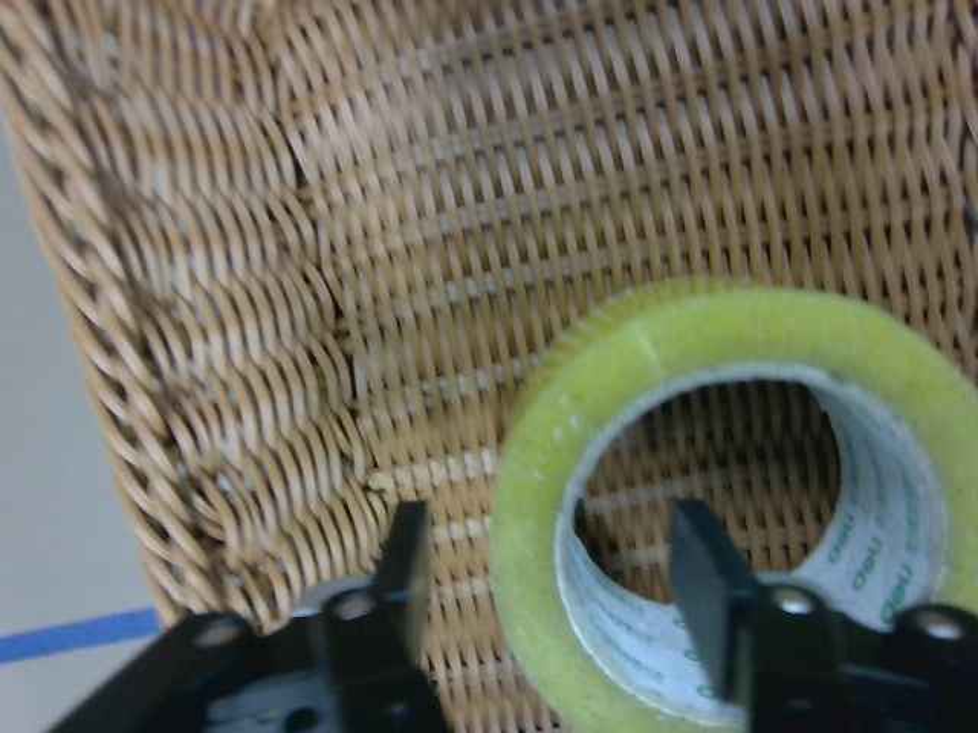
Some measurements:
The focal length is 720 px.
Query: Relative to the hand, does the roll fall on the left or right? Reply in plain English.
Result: Going by the photo, right.
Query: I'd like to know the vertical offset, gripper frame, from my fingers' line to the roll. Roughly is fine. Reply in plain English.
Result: Around 3cm down, I think.
